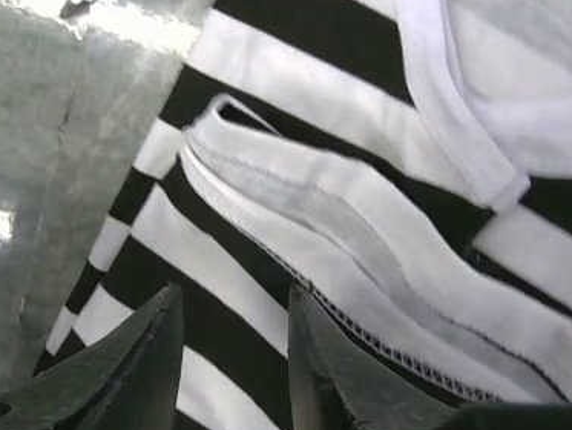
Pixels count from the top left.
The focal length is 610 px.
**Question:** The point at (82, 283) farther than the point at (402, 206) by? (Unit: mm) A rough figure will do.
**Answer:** 34 mm

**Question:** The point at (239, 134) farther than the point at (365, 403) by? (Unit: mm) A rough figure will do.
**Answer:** 96 mm

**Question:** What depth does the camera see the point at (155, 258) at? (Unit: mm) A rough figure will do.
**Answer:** 195 mm

